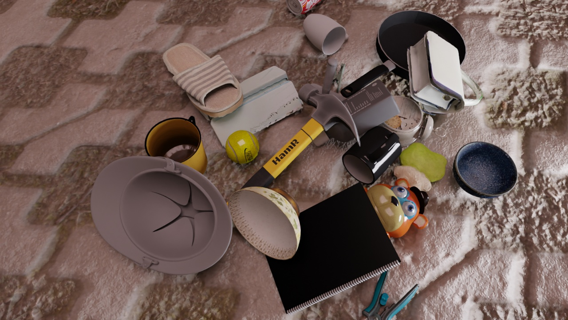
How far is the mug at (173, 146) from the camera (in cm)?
77.8
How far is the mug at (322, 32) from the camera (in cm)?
95.8
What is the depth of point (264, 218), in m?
0.655
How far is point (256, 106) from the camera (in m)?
0.827
